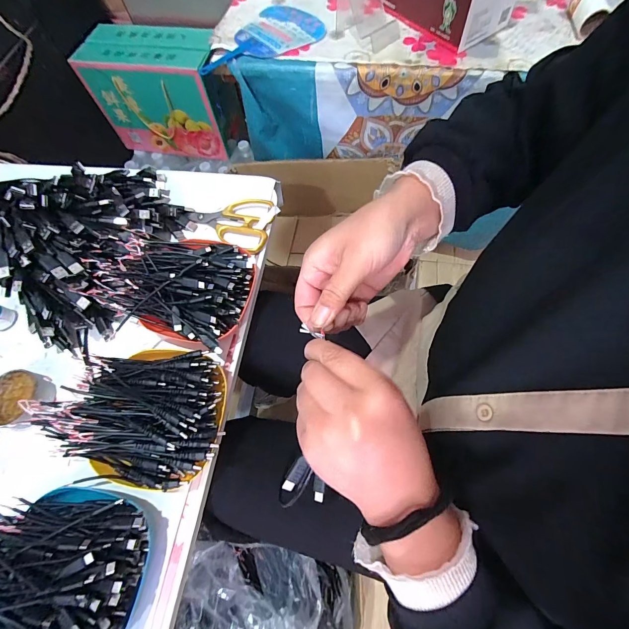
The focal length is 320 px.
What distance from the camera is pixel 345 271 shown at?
9.65 inches

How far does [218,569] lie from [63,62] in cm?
109.4

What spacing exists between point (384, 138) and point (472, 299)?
54.4 centimetres

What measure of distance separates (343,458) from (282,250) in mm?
723

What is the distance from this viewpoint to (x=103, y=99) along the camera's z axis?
819 millimetres

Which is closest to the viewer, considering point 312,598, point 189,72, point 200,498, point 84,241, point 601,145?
point 601,145

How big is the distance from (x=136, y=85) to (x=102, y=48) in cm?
10.8

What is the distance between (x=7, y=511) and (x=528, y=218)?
53.0cm

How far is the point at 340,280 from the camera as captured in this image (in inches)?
9.70

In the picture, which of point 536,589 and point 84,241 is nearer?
point 536,589

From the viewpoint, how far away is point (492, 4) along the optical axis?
521 millimetres

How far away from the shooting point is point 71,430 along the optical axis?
1.021 ft

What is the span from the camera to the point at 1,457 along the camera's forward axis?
369mm

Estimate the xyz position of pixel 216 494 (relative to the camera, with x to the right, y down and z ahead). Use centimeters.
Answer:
(-11.0, 20.0, 36.0)

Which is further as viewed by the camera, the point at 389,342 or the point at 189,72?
the point at 189,72

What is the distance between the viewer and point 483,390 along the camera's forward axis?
229 millimetres

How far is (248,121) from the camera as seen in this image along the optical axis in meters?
0.706

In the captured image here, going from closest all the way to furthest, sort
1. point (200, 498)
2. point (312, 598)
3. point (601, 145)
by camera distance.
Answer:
1. point (601, 145)
2. point (200, 498)
3. point (312, 598)

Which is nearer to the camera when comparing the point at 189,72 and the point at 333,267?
the point at 333,267

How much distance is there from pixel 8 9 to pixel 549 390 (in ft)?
3.499

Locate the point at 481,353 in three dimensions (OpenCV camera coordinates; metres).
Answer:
(0.124, 0.029, 0.240)

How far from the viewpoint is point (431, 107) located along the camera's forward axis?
613 mm

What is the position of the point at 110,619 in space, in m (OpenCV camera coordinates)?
(-0.168, 0.251, 0.266)
